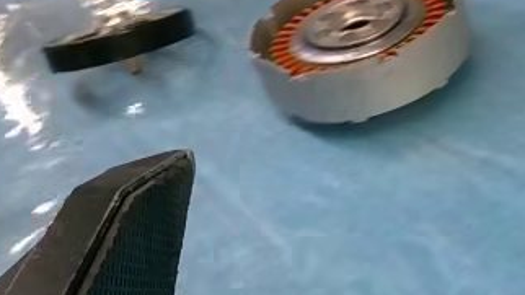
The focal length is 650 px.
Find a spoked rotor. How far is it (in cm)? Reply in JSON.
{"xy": [121, 36], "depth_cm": 34.9}
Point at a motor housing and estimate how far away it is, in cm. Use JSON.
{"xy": [361, 46], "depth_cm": 26.6}
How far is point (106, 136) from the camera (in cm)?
31.6
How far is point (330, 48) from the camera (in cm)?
27.2
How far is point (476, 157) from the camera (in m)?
0.23
